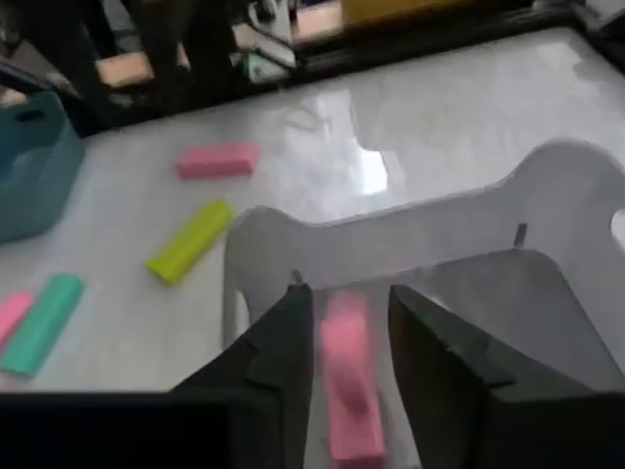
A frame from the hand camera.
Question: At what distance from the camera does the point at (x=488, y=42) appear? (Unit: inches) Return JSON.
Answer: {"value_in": 18.0}

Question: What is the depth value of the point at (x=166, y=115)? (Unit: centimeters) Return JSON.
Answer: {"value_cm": 47.7}

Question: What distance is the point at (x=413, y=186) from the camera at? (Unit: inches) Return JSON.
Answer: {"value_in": 13.4}

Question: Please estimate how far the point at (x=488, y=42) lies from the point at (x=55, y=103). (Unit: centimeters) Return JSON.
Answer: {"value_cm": 46.4}

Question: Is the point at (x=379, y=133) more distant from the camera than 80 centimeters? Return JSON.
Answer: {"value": false}

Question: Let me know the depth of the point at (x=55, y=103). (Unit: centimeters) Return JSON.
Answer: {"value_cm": 43.0}

